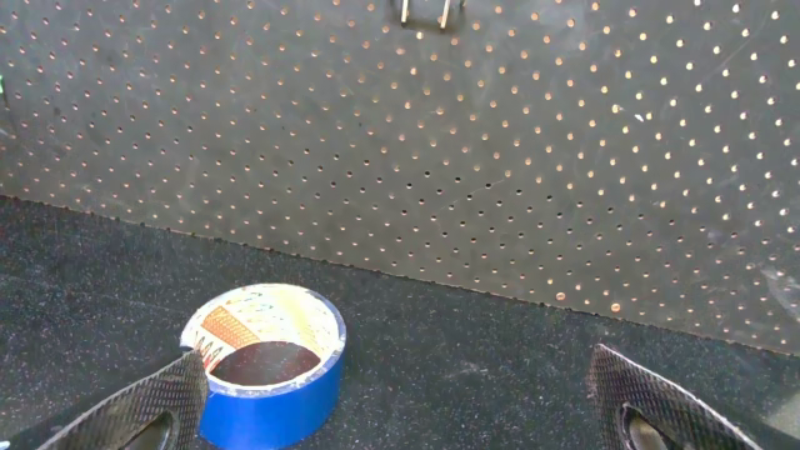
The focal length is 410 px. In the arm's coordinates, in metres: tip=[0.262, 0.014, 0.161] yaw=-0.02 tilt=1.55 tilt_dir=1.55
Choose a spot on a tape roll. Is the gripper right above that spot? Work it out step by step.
Tape roll: at (266, 350)
Going straight down, the gripper lands: below the picture
Offset right in the picture: about -0.071 m
Offset up in the picture: about 0.135 m
Picture right, in the arm's axes = (cos(yaw), sin(yaw)) = (cos(-0.02), sin(-0.02)) = (1.000, -0.020)
Picture up, in the arm's axes = (-sin(yaw), cos(yaw)) = (0.020, 1.000)
Move = offset right * picture right + offset up * picture up = -0.071 * (1.000, -0.020) + 0.135 * (0.020, 1.000) = (-0.068, 0.136) m
Goal = tip + move = (0.262, 0.014) + (-0.068, 0.136) = (0.194, 0.150) m
Length of the move = sqrt((-0.068)^2 + 0.136^2) = 0.152 m
Lined up (within 0.02 m)? 0.152 >= 0.02, so no
